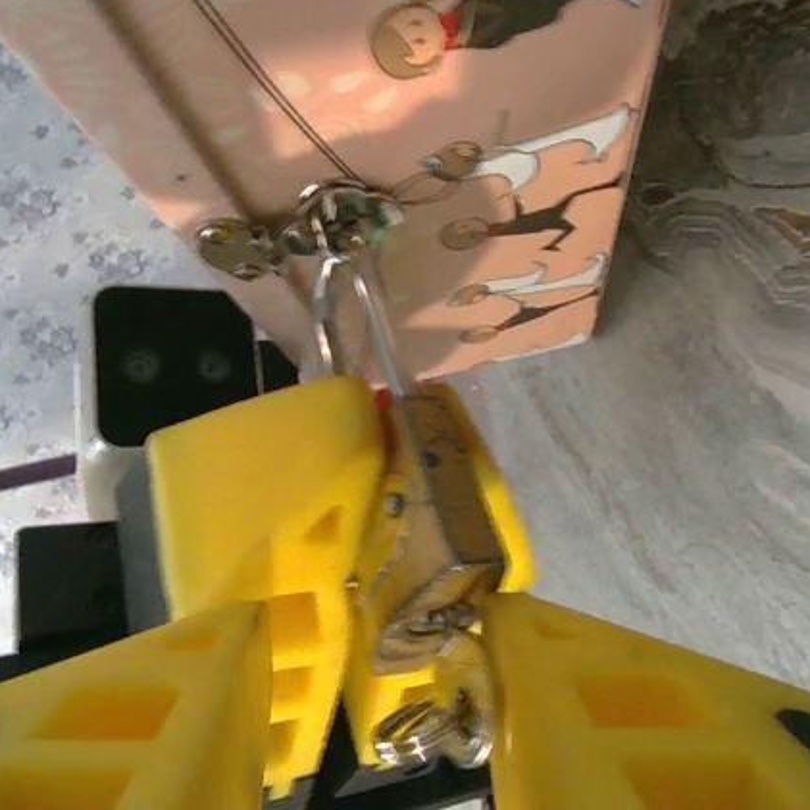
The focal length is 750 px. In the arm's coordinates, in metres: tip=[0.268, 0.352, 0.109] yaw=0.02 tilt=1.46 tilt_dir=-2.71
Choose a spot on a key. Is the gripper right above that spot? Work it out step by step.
Key: at (414, 730)
Where the gripper would land: (388, 632)
Error right in the picture ≈ 0.001 m
Error up in the picture ≈ -0.038 m
Picture right, in the arm's axes = (cos(yaw), sin(yaw)) = (cos(0.02), sin(0.02)) = (1.000, 0.020)
Picture up, in the arm's axes = (-sin(yaw), cos(yaw)) = (-0.020, 1.000)
Move = error right × picture right + error up × picture up = 0.001 × (1.000, 0.020) + (-0.038) × (-0.020, 1.000) = (0.002, -0.038) m
Goal = tip + move = (0.268, 0.352) + (0.002, -0.038) = (0.270, 0.314) m
Distance to move = √(0.002² + (-0.038)²) = 0.038 m
Lined up (within 0.02 m)? 0.038 ≥ 0.02, so no
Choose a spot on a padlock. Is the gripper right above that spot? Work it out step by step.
Padlock: at (431, 497)
Where the gripper would land: (388, 632)
Error right in the picture ≈ -0.011 m, after correcting for the viewing angle (in raw pixels, the point is right of the landing spot)
Error up in the picture ≈ 0.015 m
Picture right, in the arm's axes = (cos(yaw), sin(yaw)) = (cos(0.02), sin(0.02)) = (1.000, 0.020)
Picture up, in the arm's axes = (-sin(yaw), cos(yaw)) = (-0.020, 1.000)
Move = error right × picture right + error up × picture up = -0.011 × (1.000, 0.020) + 0.015 × (-0.020, 1.000) = (-0.011, 0.015) m
Goal = tip + move = (0.268, 0.352) + (-0.011, 0.015) = (0.257, 0.367) m
Distance to move = √((-0.011)² + 0.015²) = 0.019 m
Lined up (within 0.02 m)? 0.019 < 0.02, so yes
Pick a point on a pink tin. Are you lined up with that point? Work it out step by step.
Pink tin: at (385, 41)
Where the gripper would land: (388, 632)
Error right in the picture ≈ -0.065 m
Error up in the picture ≈ 0.044 m
Picture right, in the arm's axes = (cos(yaw), sin(yaw)) = (cos(0.02), sin(0.02)) = (1.000, 0.020)
Picture up, in the arm's axes = (-sin(yaw), cos(yaw)) = (-0.020, 1.000)
Move = error right × picture right + error up × picture up = -0.065 × (1.000, 0.020) + 0.044 × (-0.020, 1.000) = (-0.066, 0.043) m
Goal = tip + move = (0.268, 0.352) + (-0.066, 0.043) = (0.202, 0.395) m
Distance to move = √((-0.066)² + 0.043²) = 0.079 m
Lined up (within 0.02 m)? 0.079 ≥ 0.02, so no
